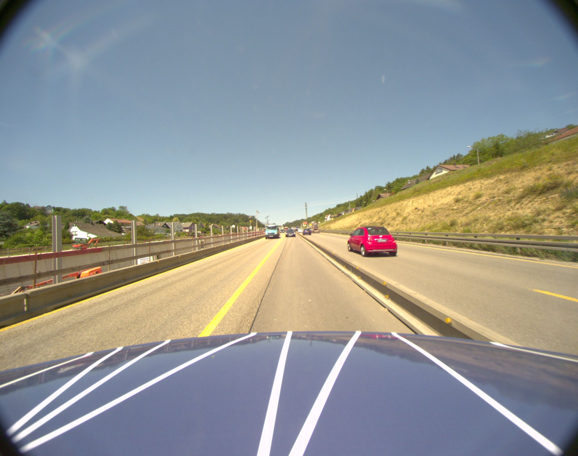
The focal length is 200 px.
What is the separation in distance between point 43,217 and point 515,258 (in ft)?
327

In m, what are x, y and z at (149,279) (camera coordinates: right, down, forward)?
(-4.98, 1.75, 7.19)

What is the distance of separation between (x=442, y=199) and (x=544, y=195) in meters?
12.4

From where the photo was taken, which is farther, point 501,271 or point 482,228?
point 482,228

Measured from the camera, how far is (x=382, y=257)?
8.14 meters

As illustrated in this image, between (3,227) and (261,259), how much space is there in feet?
276

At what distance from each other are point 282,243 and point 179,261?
13.7m

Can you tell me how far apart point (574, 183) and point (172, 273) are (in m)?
24.1

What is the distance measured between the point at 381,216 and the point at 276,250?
30.1 meters

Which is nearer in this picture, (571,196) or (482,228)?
(571,196)

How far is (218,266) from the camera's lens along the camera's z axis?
9.54 m

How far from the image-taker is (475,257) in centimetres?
943

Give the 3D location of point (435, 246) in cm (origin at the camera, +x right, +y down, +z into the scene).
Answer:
(956, 110, 1335)

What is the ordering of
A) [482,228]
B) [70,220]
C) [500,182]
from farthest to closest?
[70,220], [500,182], [482,228]

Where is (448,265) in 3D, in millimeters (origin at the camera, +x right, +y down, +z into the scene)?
(6108, 1364, 7833)

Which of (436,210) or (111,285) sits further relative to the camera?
(436,210)

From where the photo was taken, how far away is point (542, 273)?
6266 millimetres

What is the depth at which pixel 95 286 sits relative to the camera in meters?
5.23

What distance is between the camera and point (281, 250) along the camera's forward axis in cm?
1538

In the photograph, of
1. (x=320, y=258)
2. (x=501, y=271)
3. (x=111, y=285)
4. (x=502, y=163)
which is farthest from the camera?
(x=502, y=163)

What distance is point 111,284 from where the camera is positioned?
577cm

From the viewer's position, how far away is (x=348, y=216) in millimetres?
67697

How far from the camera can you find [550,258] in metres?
7.86
